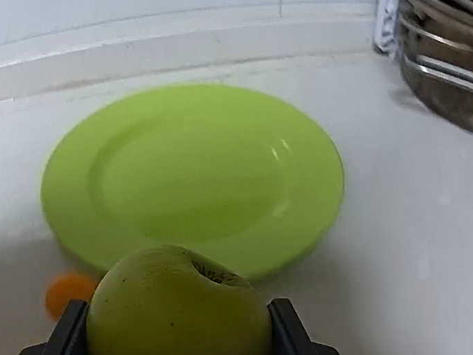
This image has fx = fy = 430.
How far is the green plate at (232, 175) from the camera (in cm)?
31.5
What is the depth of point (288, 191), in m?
0.290
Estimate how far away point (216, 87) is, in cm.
38.0
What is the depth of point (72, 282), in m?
0.227
